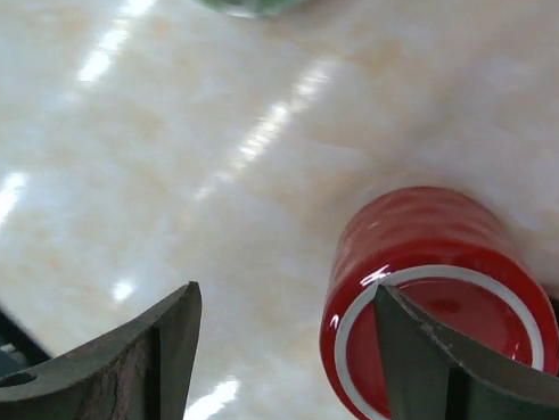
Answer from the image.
- pixel x=475, y=387 camera distance: 67 millimeters
- lens-to-pixel x=85, y=375 distance: 76 millimeters
- pixel x=212, y=64 observed depth: 228 millimeters
- measured depth of pixel x=51, y=3: 241 millimeters
- real distance pixel x=85, y=375 to pixel x=445, y=288: 113 millimeters
